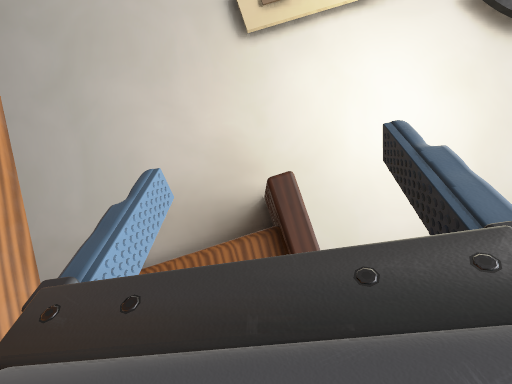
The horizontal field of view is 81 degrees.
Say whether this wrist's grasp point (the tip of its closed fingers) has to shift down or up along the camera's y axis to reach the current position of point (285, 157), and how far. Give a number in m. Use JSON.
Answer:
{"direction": "up", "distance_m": 0.091}

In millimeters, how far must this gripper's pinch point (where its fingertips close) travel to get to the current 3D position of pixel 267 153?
768

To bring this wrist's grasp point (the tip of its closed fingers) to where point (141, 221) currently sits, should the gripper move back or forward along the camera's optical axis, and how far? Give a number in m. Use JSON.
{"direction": "back", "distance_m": 0.022}

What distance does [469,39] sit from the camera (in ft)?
3.149

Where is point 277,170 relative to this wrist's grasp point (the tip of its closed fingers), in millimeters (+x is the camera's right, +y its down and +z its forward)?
(59, -51, 753)

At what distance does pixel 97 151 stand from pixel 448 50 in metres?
1.152

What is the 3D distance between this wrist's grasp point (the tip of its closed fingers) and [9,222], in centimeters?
54.6

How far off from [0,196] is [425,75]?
3.692ft

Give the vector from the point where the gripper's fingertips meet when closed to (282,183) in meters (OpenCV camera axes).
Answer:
(0.048, -0.003, 0.464)

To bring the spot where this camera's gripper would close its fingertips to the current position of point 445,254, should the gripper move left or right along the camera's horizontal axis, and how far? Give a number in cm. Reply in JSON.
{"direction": "right", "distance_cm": 3.0}

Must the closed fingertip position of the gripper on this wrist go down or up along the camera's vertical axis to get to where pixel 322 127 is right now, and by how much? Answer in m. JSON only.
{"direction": "up", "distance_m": 0.185}

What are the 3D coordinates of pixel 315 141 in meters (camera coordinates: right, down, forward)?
(0.183, -0.155, 0.917)

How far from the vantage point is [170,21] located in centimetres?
97.5

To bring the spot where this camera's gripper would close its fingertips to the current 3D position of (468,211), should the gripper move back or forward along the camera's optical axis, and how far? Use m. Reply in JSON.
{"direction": "back", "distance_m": 0.070}

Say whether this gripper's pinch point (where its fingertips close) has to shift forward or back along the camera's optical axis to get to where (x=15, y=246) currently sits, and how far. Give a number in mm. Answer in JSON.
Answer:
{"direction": "forward", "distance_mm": 343}

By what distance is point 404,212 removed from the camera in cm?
88.5

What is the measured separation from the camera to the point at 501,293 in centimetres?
4.9

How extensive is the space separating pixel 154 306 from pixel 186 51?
1.035 meters

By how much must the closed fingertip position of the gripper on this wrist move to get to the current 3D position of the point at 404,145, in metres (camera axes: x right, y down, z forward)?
(0.052, -0.004, -0.035)

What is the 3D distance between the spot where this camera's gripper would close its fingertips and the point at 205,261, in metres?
0.532
